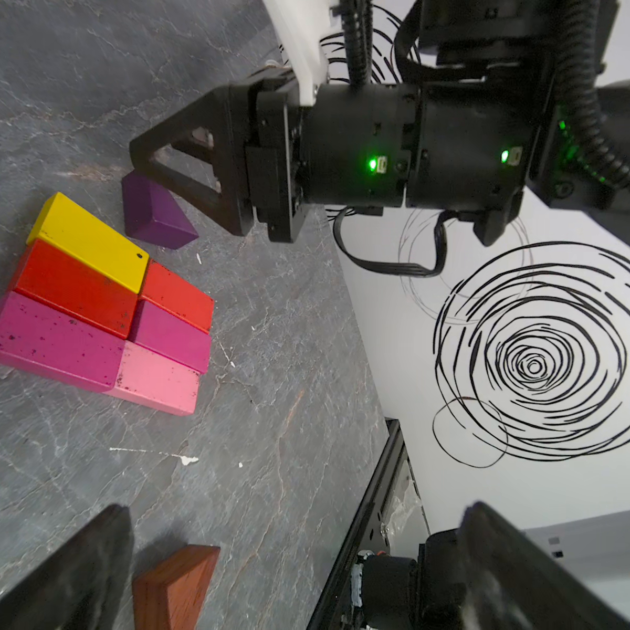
the brown wedge at <175, 588> separation from fingertips = 0.14 metres.
